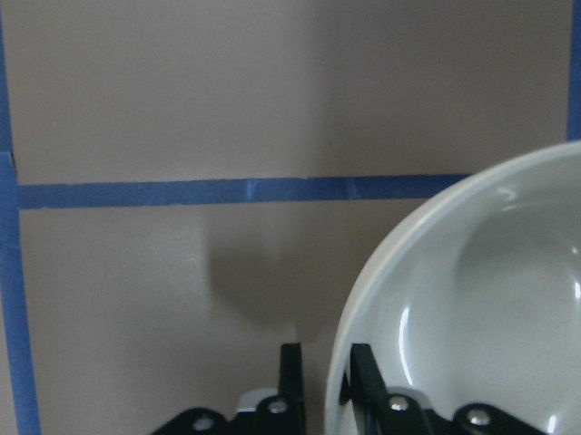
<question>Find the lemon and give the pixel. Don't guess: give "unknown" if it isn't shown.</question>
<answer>unknown</answer>
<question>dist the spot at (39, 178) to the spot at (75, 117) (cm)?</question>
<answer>2.9 cm</answer>
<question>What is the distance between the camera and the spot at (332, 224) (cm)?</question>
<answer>17.9 cm</answer>
